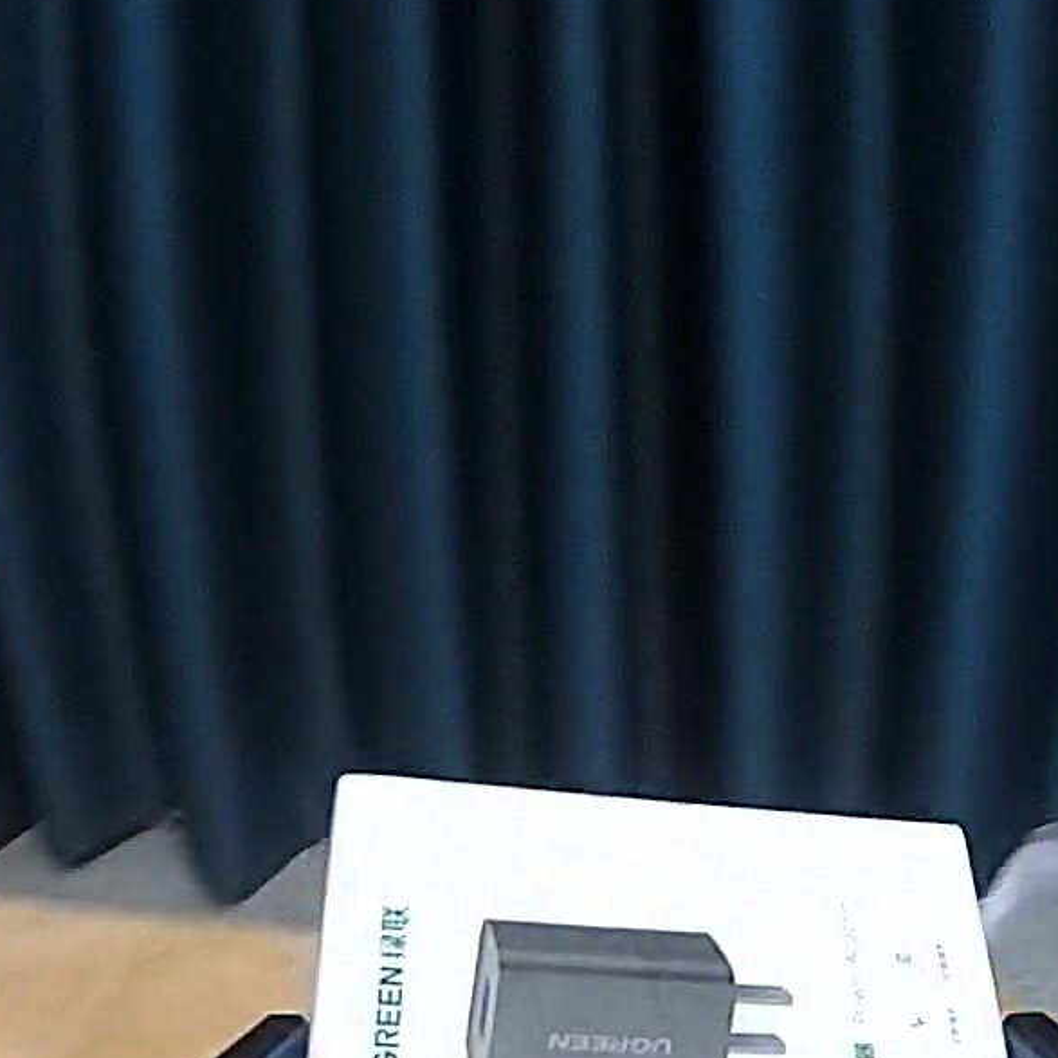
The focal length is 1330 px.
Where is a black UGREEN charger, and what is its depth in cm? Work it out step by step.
Position in the image: (575, 1012)
Opposite edges: (471, 1007), (732, 1025)
Apparent span = sqrt((732 - 471)**2 + (1025 - 1007)**2) = 262 px
Real span ~ 2.2 cm
Depth = focal length * real span / apparent span = 1330 * 2.2 / 262 = 11.2 cm
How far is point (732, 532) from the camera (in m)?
0.993
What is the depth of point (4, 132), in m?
0.872
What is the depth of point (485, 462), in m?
0.984
